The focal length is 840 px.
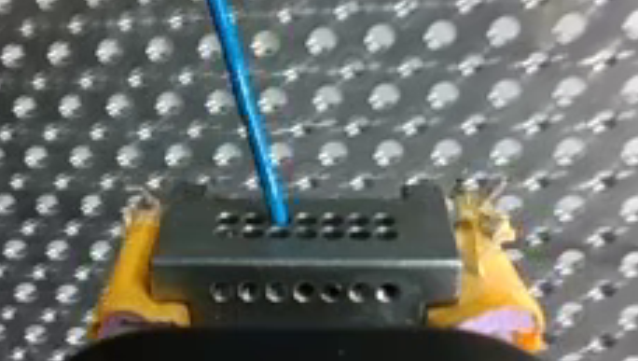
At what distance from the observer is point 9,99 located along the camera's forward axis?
32.4cm

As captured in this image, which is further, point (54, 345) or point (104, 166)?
point (54, 345)

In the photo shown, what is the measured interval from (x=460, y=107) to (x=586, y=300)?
82 mm

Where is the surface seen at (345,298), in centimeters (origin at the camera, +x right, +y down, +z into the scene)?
(0.4, 1.7, 11.8)

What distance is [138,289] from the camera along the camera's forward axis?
0.399ft

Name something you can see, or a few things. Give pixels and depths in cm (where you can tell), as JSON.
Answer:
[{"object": "grey connector", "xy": [306, 264], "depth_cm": 11.7}, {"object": "blue cable", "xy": [228, 54]}]

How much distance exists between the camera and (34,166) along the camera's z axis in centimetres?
33.2

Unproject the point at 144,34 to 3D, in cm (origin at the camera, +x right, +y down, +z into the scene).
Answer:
(-6.3, -5.2, 30.1)

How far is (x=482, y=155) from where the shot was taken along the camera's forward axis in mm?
285

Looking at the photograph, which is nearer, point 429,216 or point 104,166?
point 429,216

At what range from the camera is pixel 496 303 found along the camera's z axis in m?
0.12

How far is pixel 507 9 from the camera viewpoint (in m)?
0.27

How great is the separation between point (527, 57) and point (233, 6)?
0.328ft

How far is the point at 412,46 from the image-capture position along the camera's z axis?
278mm

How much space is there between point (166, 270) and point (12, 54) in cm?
22.7

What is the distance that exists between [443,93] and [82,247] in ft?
0.53

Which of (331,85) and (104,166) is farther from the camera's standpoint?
(104,166)

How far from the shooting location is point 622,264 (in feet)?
0.94
